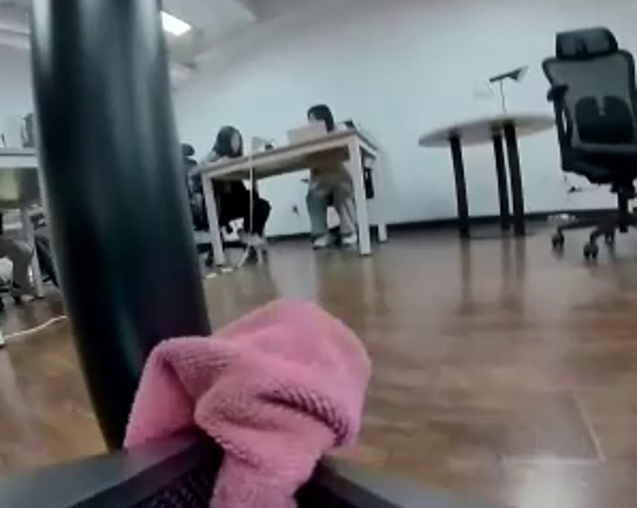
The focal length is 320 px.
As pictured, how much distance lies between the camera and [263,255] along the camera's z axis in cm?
268.9

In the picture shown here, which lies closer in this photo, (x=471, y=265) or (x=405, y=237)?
(x=471, y=265)

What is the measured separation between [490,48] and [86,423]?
366.8 centimetres

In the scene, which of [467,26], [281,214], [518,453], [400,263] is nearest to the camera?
[518,453]

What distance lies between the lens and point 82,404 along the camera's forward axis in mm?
468

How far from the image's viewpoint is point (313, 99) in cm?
329.7

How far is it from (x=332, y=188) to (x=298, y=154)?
2.379 feet

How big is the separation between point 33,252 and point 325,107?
8.303 feet

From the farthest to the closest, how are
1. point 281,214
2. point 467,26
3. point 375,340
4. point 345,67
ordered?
point 281,214
point 345,67
point 467,26
point 375,340

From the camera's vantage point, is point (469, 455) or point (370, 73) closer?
point (469, 455)

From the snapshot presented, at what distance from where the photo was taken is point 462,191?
7.546 feet

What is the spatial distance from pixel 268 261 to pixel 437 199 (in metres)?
1.818

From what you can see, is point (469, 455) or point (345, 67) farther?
point (345, 67)

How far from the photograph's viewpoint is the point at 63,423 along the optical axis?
15.77 inches

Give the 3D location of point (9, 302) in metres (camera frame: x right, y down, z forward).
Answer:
(-2.270, 0.336, 1.694)

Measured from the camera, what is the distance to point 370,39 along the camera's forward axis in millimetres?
2949

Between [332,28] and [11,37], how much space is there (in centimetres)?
308.8

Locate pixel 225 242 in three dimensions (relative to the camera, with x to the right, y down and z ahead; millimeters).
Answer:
(-804, -109, 2715)

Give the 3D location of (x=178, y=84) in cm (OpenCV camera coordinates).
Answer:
(-179.3, -233.5, 379.9)

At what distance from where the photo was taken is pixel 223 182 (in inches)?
98.26

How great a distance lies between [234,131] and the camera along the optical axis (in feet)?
8.245

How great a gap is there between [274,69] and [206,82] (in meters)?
0.980

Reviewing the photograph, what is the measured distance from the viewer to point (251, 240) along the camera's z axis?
8.505ft
